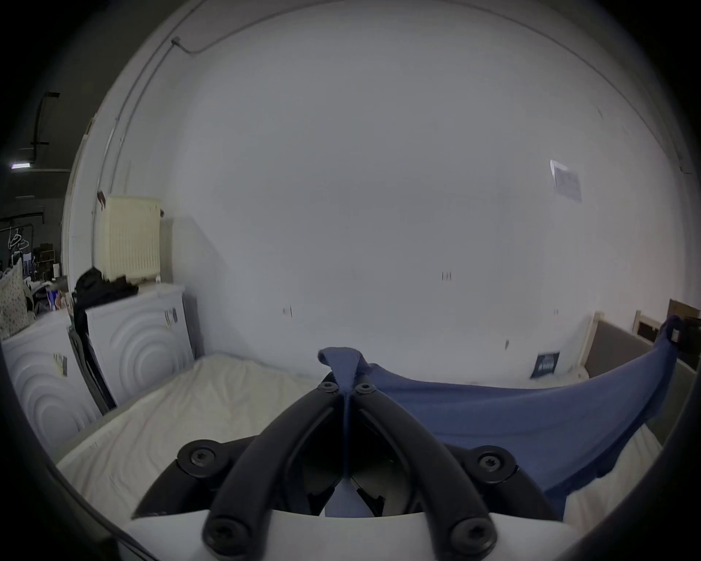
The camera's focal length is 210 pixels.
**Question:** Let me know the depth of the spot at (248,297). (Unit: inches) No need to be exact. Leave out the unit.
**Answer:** 36

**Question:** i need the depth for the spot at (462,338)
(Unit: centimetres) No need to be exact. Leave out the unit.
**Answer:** 76

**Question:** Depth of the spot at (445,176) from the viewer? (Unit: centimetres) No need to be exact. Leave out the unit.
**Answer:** 68

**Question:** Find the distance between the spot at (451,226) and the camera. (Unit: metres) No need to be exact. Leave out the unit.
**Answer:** 0.71

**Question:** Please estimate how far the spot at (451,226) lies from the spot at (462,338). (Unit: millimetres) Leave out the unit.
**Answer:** 450

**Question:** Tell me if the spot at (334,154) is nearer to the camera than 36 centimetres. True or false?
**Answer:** false

